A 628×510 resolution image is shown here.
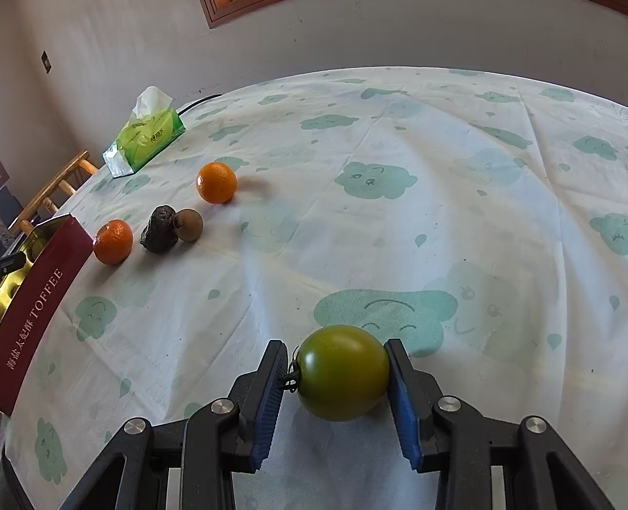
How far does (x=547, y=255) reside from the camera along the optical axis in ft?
0.426

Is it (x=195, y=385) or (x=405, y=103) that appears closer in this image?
(x=195, y=385)

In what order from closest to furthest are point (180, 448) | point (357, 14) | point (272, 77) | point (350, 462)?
point (180, 448)
point (350, 462)
point (357, 14)
point (272, 77)

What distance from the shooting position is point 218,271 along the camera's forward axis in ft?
0.619

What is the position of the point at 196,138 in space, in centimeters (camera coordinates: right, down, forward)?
(-18.6, -18.4, 42.3)

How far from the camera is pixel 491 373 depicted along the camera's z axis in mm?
101

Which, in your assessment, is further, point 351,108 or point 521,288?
point 351,108

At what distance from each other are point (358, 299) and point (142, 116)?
0.488m

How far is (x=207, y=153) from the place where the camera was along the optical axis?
0.350 meters

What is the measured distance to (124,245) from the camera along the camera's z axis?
0.232 m

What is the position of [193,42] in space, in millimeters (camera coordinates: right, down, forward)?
(-493, -852, 913)

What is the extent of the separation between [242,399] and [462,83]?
0.461m

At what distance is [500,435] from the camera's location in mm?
59

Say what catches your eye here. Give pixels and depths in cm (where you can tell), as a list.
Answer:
- gold tin (32, 292)
- cloud-print tablecloth (507, 214): 15.7 cm
- dark fruit (160, 229): 21.1 cm
- mandarin (113, 242): 22.4 cm
- green tissue pack (145, 138): 40.9 cm
- green tomato (343, 372): 9.2 cm

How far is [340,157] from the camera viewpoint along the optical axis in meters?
0.250

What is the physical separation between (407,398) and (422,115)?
0.287 m

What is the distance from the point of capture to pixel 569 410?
0.253 feet

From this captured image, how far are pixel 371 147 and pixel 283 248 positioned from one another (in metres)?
0.130
